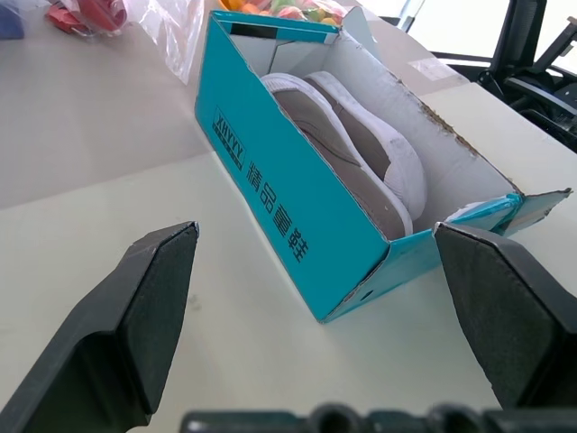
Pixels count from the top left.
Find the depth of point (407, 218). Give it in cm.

24.1 cm.

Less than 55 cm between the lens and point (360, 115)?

yes

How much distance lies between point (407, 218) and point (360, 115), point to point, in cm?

About 9.3 cm apart.

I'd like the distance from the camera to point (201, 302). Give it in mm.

Roughly 207 mm.

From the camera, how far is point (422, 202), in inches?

It's 10.4 in away.

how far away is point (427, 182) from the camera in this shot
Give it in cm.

About 28.1 cm.

